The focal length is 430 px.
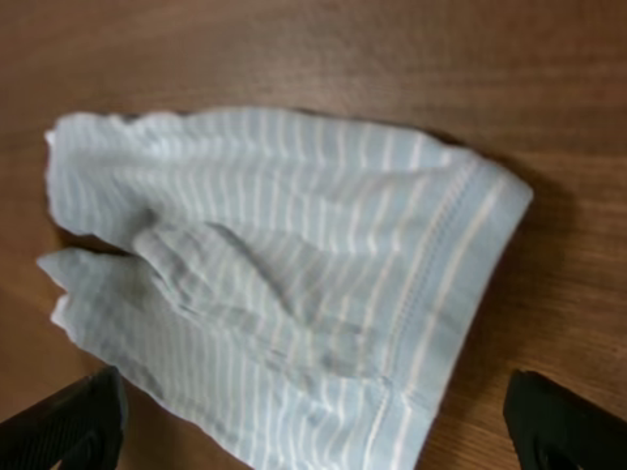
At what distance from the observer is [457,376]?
154 mm

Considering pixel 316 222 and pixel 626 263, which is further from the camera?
pixel 316 222

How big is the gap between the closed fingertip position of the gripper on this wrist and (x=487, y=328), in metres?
0.076

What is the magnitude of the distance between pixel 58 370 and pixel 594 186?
43.2 cm

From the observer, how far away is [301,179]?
17.9 cm

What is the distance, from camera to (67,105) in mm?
288

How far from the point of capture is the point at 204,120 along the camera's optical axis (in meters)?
0.206

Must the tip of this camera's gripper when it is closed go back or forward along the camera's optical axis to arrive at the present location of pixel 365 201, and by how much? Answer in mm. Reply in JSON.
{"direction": "forward", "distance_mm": 61}

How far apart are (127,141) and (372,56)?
0.163 m

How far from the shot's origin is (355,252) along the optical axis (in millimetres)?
159

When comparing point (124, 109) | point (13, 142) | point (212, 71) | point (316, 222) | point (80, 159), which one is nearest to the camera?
point (316, 222)

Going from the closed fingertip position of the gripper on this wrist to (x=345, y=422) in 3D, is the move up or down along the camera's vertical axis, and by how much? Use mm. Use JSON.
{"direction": "down", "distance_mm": 48}

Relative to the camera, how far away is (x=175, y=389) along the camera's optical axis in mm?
273

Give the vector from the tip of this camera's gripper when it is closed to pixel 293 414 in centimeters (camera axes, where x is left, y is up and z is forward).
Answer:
(1.2, -5.5, 11.5)

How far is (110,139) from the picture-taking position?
0.258 metres

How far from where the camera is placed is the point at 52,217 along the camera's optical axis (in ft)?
1.080

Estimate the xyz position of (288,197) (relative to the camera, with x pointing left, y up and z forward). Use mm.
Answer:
(11, 16, 186)

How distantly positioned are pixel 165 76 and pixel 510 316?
0.198 meters

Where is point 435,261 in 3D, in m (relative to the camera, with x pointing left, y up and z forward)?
(-0.039, -0.009, 0.134)

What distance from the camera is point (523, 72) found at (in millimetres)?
124

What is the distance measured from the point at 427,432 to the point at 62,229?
29.8 centimetres

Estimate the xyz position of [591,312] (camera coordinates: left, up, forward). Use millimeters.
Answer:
(-84, -23, 124)

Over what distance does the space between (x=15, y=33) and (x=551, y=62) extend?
0.362 meters

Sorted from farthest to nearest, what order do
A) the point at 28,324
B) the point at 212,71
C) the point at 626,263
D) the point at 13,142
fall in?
the point at 28,324 > the point at 13,142 > the point at 212,71 > the point at 626,263

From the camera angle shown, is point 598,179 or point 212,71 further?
point 212,71

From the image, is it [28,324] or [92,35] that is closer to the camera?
[92,35]

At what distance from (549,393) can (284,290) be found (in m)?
0.114
